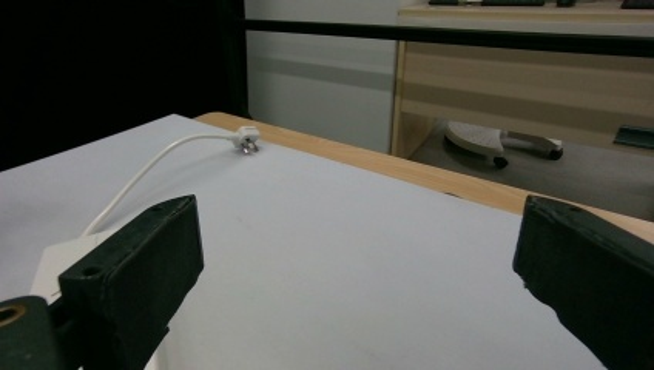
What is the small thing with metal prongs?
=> It is an electrical plug.
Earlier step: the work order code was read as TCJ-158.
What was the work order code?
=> TCJ-158
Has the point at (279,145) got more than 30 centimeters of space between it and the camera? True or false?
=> True
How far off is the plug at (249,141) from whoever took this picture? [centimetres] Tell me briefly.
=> I'd say 50.0 centimeters.
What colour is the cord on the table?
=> White
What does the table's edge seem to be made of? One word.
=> Wood
